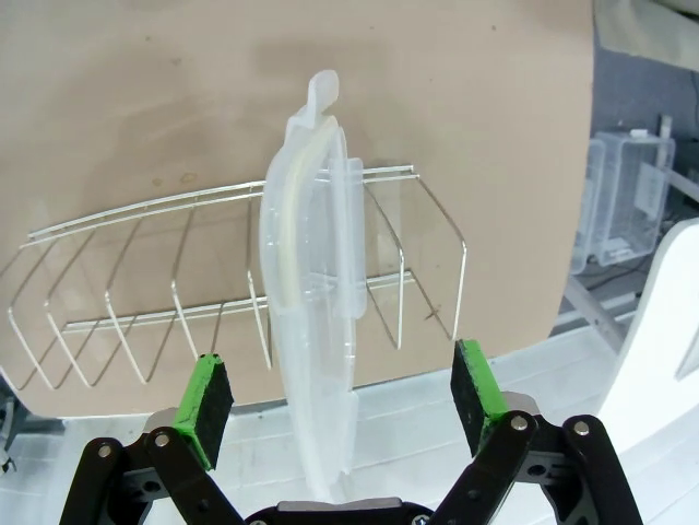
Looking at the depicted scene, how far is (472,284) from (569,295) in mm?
540

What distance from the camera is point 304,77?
8.86 inches

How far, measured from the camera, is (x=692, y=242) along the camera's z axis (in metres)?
0.37

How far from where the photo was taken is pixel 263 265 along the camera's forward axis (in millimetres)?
116

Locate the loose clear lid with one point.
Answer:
(317, 294)

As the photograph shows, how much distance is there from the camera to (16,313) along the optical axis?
0.26 metres

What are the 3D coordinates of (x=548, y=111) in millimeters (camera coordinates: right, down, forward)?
(151, -122, 260)

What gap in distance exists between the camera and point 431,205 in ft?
0.94

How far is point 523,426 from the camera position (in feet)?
0.29

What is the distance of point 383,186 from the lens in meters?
0.27

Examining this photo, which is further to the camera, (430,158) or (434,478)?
(434,478)

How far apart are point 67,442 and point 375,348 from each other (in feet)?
5.65

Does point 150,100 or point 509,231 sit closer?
point 150,100

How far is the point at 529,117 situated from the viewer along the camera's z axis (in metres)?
0.26

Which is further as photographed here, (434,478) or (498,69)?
(434,478)

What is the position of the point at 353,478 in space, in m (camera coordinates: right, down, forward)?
(0.011, 0.712, 1.241)

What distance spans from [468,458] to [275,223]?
4.521 feet

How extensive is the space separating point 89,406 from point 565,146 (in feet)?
1.66
